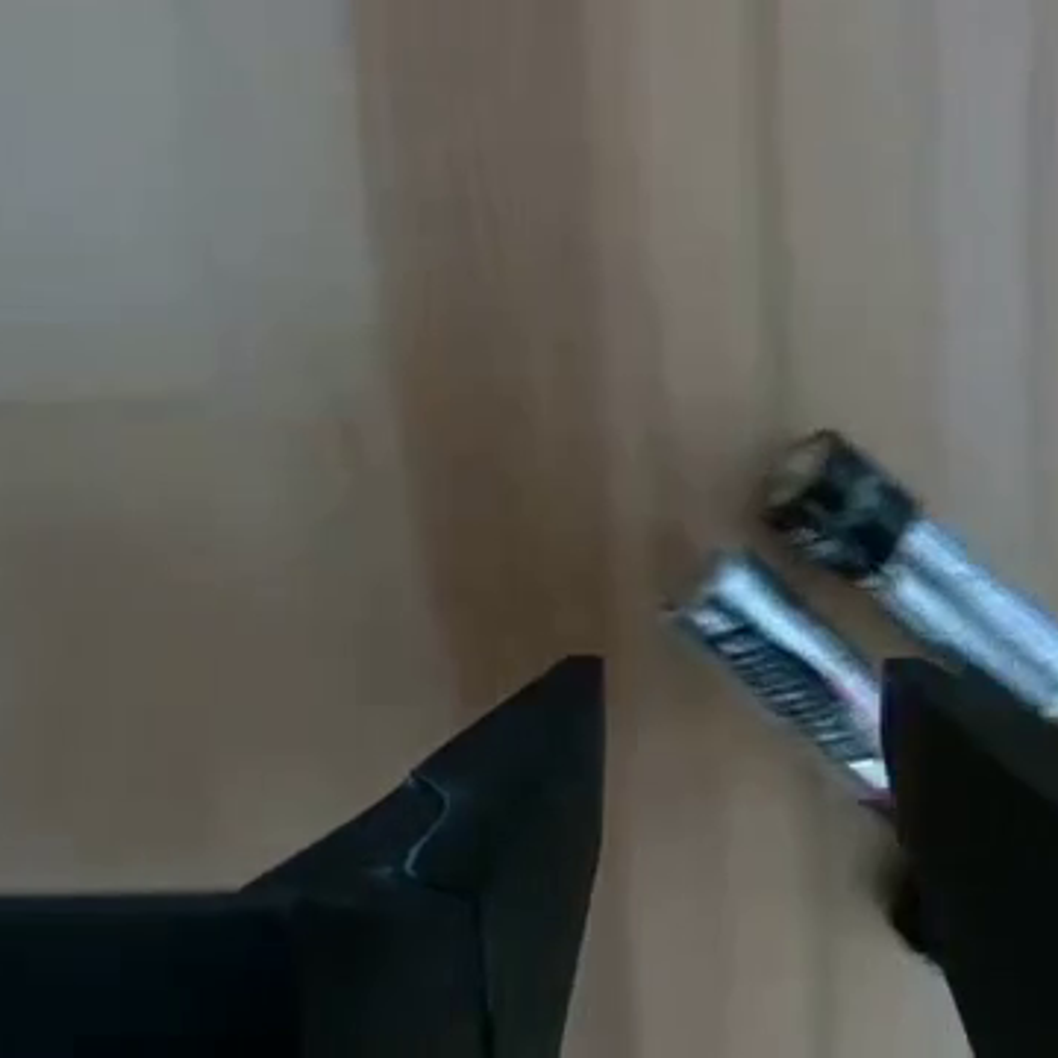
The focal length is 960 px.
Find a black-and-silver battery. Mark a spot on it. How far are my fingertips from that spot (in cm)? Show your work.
Where the fingertips would meet: pixel (735, 698), depth ≈ 10.9 cm
Black-and-silver battery: pixel (844, 512), depth ≈ 11.0 cm
Ahead = object depth − fingertip depth = 11.0 − 10.9 = 0.1 cm
Right of the fingertips ≈ 1.3 cm
Down from the fingertips ≈ -2.1 cm
Total distance = √(ahead² + right² + down²) = √(0.1² + 1.3² + (-2.1)²) = 2.5 cm
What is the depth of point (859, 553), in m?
0.11
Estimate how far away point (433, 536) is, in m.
0.11
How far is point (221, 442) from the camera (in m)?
0.10
